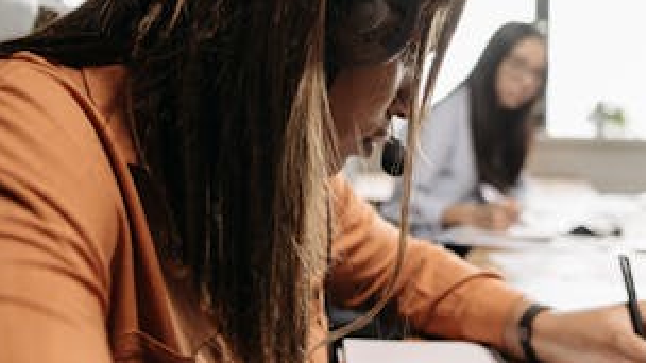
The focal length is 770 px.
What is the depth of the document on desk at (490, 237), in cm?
176.9
